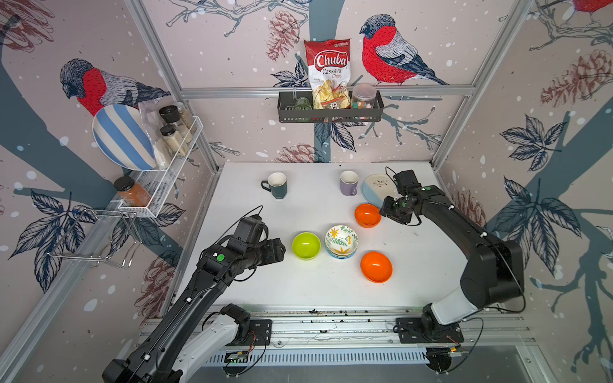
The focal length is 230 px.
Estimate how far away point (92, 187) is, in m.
0.61
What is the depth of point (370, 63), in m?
0.90
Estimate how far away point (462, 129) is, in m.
1.06
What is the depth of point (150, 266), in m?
0.81
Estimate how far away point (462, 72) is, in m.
0.92
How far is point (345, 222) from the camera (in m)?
1.01
